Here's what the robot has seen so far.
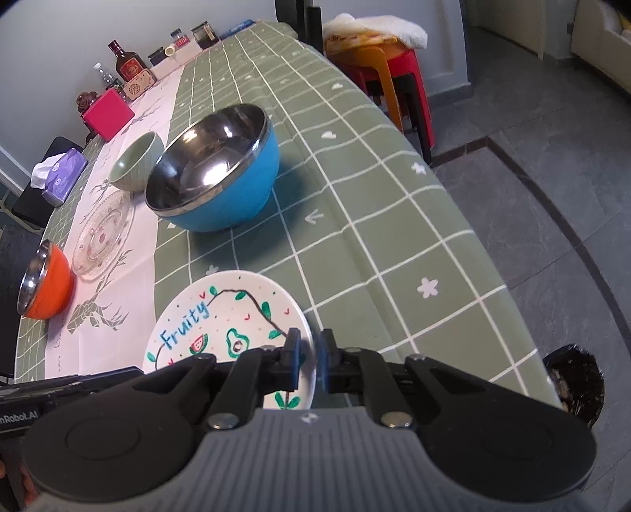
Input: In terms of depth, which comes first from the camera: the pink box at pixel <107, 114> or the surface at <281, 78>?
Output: the surface at <281, 78>
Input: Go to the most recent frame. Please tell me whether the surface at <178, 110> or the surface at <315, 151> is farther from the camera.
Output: the surface at <178, 110>
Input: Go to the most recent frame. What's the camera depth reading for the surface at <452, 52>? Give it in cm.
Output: 106.0cm
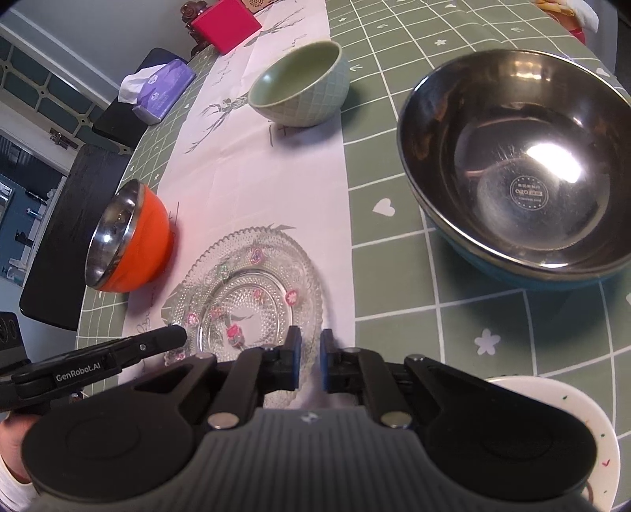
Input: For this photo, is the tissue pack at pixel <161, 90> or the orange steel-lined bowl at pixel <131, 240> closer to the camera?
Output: the orange steel-lined bowl
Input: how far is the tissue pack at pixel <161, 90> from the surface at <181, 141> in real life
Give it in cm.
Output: 25.2cm
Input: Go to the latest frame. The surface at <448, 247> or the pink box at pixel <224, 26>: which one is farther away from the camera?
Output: the pink box at pixel <224, 26>
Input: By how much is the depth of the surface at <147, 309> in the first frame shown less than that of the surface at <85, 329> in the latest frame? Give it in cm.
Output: 12.7cm
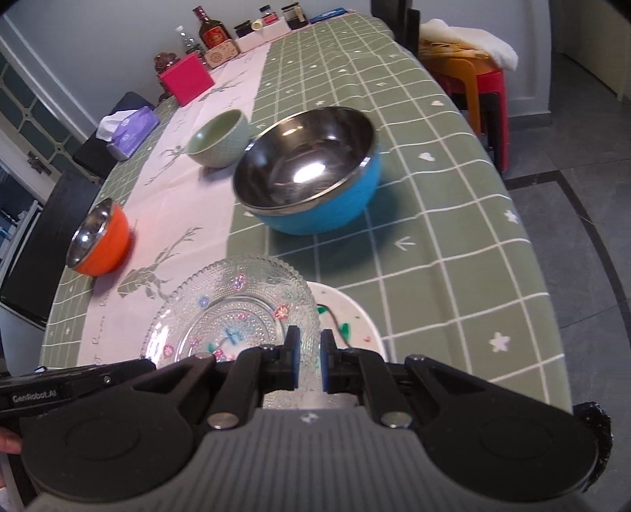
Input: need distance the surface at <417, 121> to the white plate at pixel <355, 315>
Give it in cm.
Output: 24.6cm
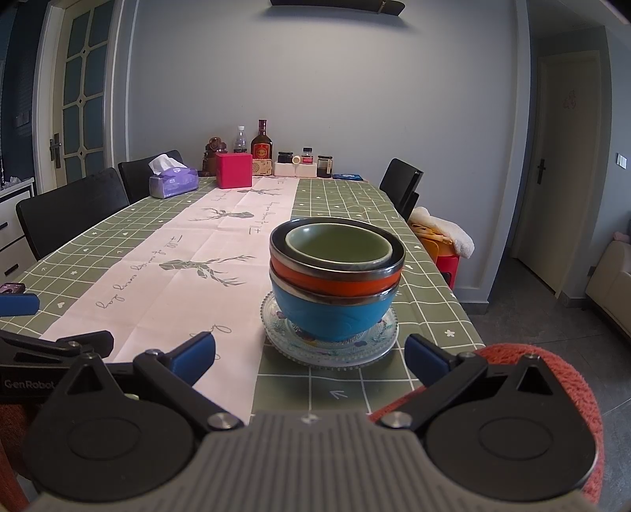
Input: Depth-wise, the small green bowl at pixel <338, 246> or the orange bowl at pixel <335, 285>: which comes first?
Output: the orange bowl
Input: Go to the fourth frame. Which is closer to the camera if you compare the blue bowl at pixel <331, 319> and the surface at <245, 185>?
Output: the blue bowl at pixel <331, 319>
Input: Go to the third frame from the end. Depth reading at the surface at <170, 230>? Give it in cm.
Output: 29.8cm
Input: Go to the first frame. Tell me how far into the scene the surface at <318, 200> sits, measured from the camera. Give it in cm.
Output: 24.6cm
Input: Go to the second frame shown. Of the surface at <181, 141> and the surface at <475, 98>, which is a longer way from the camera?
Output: the surface at <181, 141>
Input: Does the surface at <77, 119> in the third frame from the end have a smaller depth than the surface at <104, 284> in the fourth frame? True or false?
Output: false
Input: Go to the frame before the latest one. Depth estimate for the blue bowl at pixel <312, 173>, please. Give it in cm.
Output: 25.8cm
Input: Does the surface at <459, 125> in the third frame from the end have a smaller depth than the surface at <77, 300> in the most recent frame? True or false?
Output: true
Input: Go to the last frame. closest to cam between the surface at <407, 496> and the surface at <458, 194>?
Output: the surface at <407, 496>
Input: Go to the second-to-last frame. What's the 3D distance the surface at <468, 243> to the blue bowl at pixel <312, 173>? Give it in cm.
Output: 14.7cm
